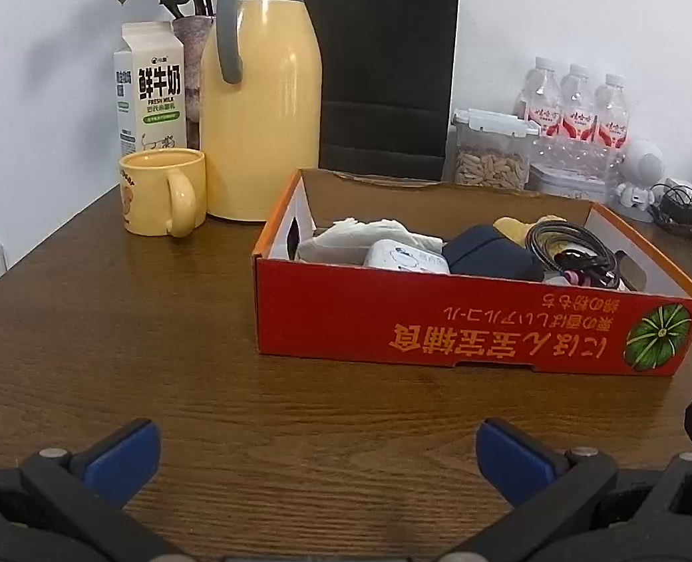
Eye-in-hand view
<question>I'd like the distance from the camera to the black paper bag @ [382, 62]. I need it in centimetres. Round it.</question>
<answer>61 cm or so.</answer>
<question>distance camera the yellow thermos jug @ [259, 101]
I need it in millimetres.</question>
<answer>Close to 492 mm.</answer>
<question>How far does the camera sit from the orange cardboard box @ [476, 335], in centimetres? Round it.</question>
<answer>31 cm, roughly.</answer>
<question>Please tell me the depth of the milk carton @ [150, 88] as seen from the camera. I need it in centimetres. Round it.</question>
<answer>Looks like 55 cm.</answer>
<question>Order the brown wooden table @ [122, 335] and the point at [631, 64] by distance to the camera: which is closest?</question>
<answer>The brown wooden table @ [122, 335] is the nearer one.</answer>
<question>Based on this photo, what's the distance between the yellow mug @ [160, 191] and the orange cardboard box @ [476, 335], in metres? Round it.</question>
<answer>Close to 0.34 m.</answer>
